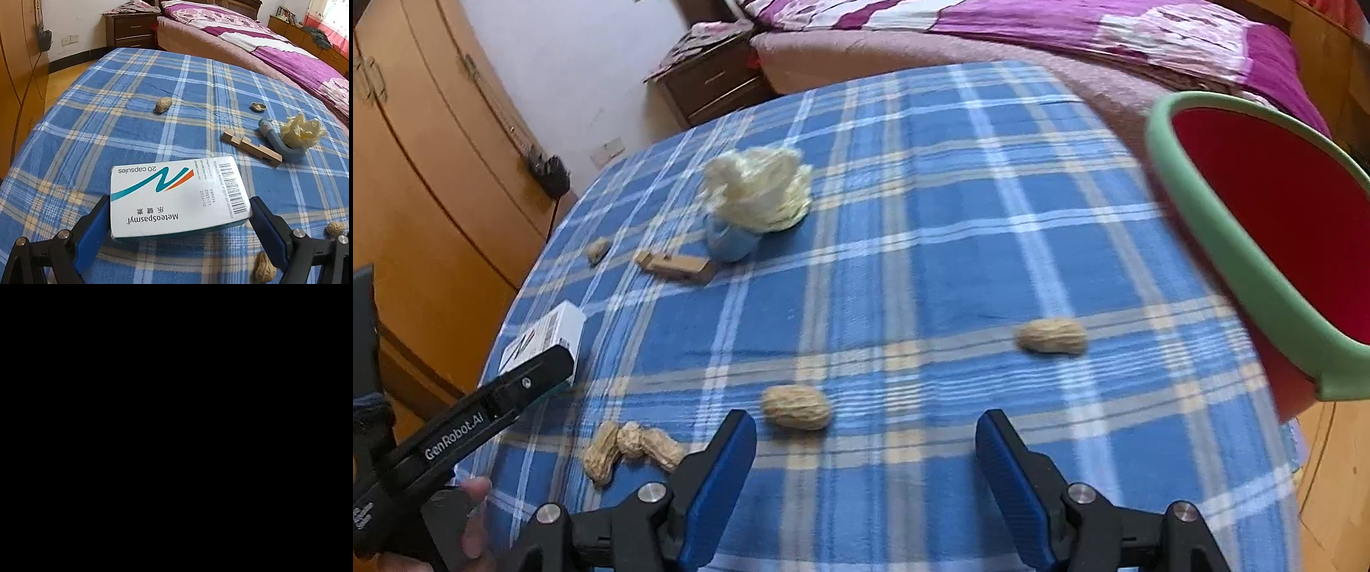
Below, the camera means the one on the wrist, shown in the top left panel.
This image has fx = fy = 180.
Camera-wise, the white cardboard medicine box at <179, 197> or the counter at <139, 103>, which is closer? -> The white cardboard medicine box, I think.
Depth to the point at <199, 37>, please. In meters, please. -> About 1.03 m.
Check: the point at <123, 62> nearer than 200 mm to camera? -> Nope.
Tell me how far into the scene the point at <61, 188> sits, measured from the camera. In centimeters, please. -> Maybe 13 cm.
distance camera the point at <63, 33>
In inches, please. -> Close to 47 in.
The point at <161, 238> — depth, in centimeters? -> Its depth is about 9 cm.
